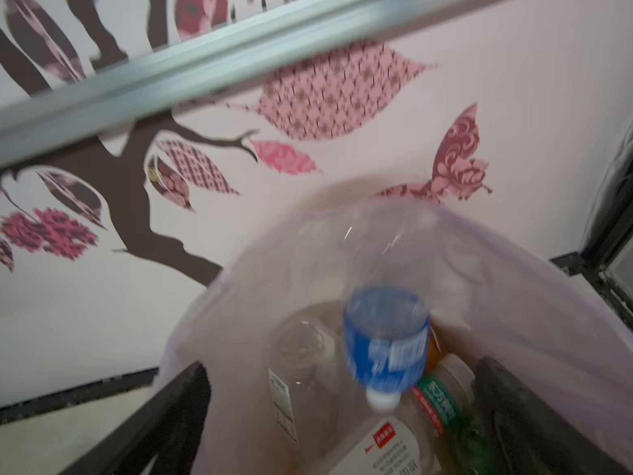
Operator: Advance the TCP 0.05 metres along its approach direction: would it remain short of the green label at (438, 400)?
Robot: Yes.
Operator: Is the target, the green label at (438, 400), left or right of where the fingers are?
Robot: Right.
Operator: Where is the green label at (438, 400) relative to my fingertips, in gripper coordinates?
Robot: Right by 0.089 metres, then down by 0.166 metres, then forward by 0.096 metres.
